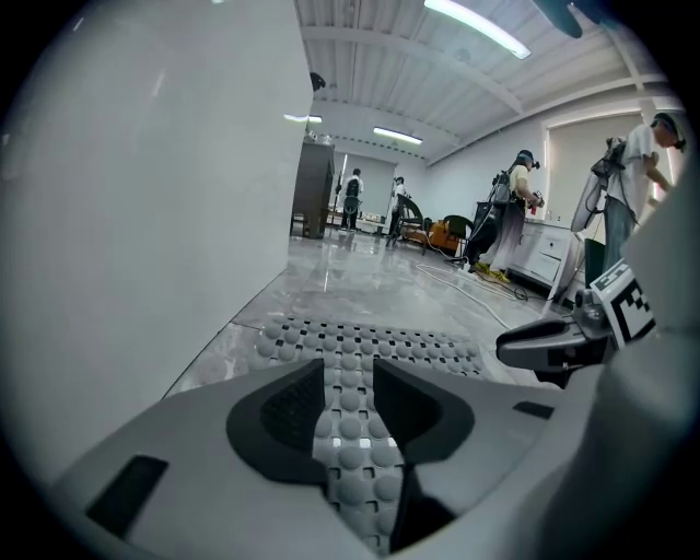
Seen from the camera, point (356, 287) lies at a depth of 0.48m.
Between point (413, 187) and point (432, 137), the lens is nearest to point (432, 137).
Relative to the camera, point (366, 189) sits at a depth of 5.04m.
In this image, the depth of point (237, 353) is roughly 0.18m.
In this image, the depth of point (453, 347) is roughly 0.25m.
